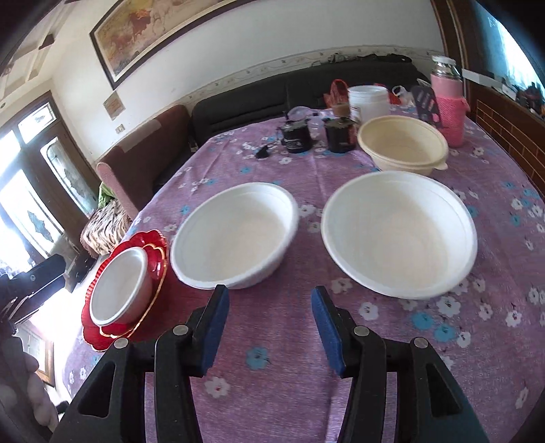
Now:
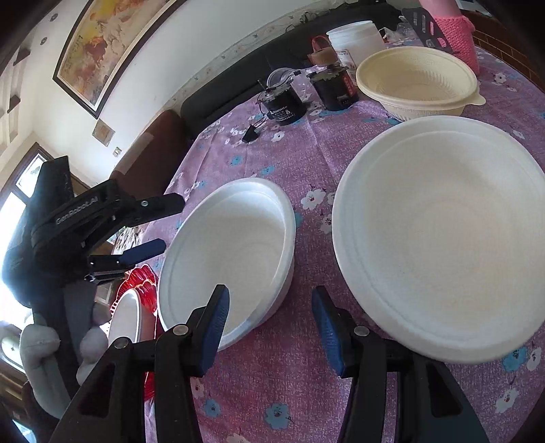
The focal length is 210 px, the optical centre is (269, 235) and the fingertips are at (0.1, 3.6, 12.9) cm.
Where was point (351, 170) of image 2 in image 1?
[336, 196]
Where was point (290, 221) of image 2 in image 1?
[294, 220]
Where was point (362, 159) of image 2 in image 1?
[345, 190]
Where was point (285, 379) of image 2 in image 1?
[268, 327]
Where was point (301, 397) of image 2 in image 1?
[279, 341]
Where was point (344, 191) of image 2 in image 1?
[330, 209]
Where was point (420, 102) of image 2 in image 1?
[398, 161]
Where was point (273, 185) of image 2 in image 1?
[285, 192]
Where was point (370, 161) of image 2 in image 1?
[350, 193]
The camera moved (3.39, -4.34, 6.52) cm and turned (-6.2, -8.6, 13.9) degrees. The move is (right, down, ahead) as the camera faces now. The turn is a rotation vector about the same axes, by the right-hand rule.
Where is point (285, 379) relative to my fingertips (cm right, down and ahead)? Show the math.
Match in image 1: (268, 327)
Lens distortion: too large to triangulate
Depth by eye ≈ 12.6 cm
Right of the camera ≈ 1.2 cm
Down from the camera ≈ 10.4 cm
Offset = (right, down, depth) - fingertips = (1.2, 10.4, 12.6) - (0.1, 3.6, 12.9) = (1.1, 6.8, -0.3) cm
Between the fingers? no
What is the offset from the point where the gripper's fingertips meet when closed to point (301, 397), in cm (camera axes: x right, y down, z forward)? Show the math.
Match in image 1: (279, 341)
Lens distortion: too large to triangulate
Depth by eye ≈ 11.2 cm
Right of the camera ≈ 2.3 cm
Down from the camera ≈ 11.2 cm
Offset = (right, down, depth) - fingertips = (2.3, 11.2, 11.2) - (0.1, 3.6, 12.9) = (2.2, 7.6, -1.7) cm
Between the fingers? no
